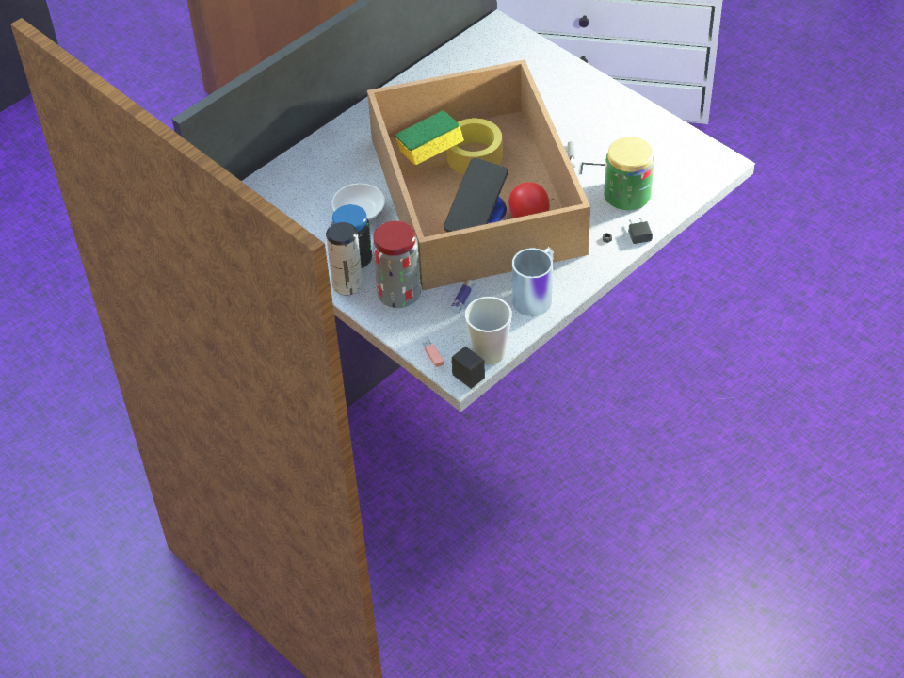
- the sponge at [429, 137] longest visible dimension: 0.12 metres
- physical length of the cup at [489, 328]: 0.11 metres
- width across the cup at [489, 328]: 0.07 metres
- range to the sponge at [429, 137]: 2.94 metres
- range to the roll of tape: 3.05 metres
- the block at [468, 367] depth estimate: 2.65 metres
